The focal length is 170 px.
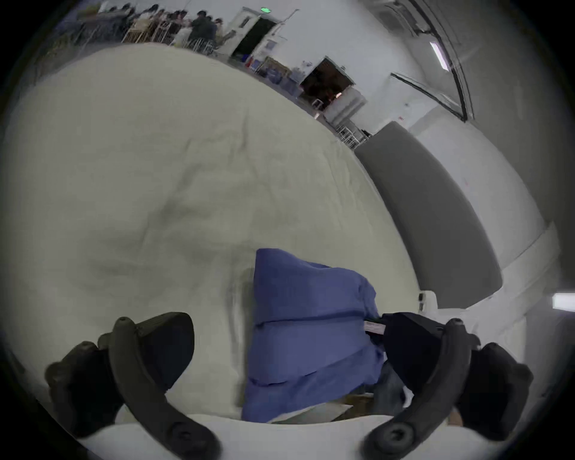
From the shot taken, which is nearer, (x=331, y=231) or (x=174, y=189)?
(x=174, y=189)

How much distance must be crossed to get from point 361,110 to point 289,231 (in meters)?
8.418

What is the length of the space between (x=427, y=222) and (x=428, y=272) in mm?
288

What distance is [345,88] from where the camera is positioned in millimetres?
5247

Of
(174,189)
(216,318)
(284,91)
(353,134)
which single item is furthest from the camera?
(353,134)

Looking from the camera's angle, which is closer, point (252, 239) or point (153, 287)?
point (153, 287)

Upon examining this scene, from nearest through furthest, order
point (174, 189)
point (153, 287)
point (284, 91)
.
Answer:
point (153, 287)
point (174, 189)
point (284, 91)

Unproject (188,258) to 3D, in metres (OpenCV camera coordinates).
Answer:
(-0.106, 0.030, 0.161)

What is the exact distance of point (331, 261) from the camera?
12.56 inches

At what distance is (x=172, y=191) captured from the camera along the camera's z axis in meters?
0.181

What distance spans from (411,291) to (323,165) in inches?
26.07

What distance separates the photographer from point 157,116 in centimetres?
21.0

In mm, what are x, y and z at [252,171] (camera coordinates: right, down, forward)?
(-66, -111, 300)

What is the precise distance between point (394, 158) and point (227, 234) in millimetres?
1332

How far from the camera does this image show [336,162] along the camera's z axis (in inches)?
28.97

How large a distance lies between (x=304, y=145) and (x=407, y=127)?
8.152 meters

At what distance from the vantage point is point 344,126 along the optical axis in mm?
5601

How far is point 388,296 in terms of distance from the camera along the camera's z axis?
42.0cm

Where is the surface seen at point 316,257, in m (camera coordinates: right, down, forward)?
(0.050, 0.046, 0.294)

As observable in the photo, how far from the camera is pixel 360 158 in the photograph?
1325 mm

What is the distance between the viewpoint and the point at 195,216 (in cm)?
18.8

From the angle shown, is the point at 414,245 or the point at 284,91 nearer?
the point at 414,245

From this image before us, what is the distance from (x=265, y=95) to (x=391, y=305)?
1030mm
